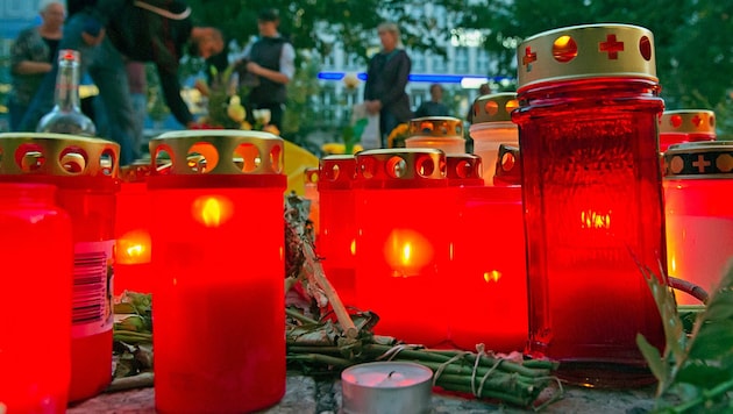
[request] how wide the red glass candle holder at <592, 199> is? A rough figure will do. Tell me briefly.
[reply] 3 in wide.
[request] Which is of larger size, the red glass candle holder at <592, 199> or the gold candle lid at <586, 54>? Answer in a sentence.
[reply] That would be the red glass candle holder.
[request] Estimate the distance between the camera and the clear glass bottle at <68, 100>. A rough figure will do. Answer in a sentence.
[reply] I'd estimate 39 in.
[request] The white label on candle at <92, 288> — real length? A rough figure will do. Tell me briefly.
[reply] Roughly 2 in.
